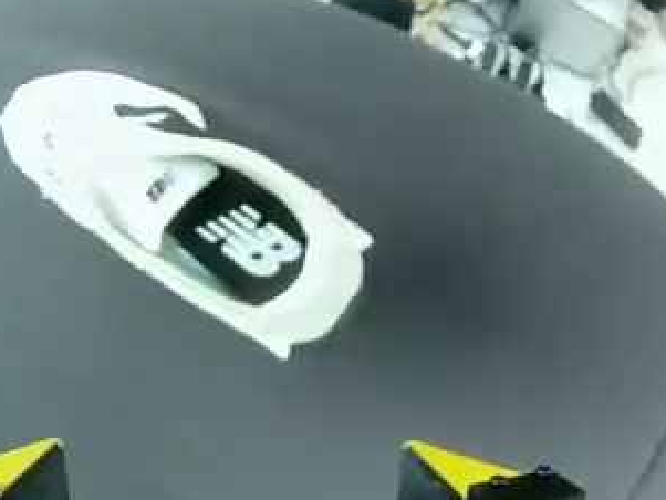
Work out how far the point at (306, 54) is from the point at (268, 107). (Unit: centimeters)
5.0 centimeters
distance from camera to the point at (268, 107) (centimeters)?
31.3 centimeters
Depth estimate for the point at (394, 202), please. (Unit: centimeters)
29.9 centimeters
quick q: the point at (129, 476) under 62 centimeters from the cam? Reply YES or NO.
YES
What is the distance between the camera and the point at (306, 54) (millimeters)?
317 millimeters
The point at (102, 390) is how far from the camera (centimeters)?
29.7 centimeters
